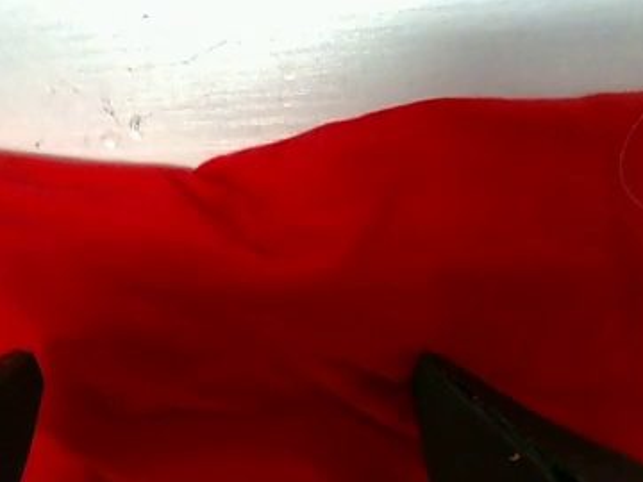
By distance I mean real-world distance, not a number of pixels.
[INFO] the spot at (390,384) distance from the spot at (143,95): 79 mm
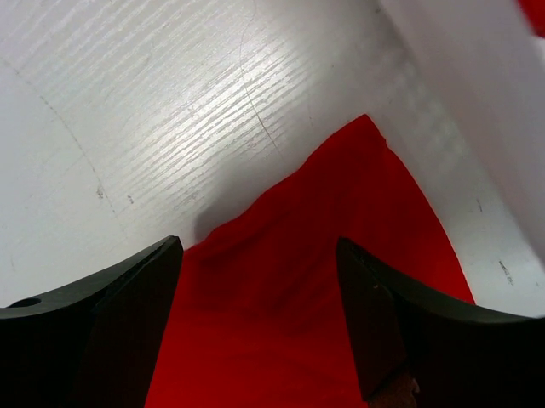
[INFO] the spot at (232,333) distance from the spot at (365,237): 86 mm
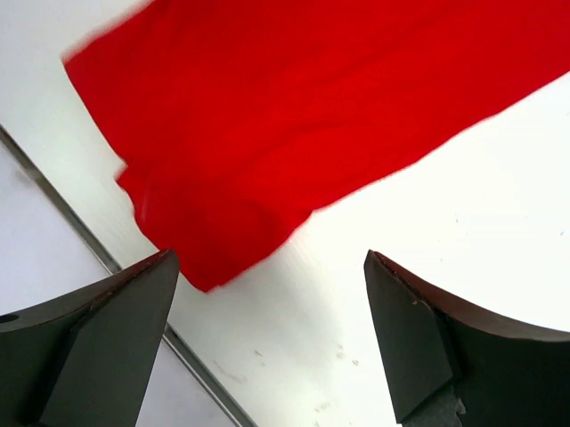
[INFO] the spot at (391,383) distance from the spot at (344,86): 214 mm
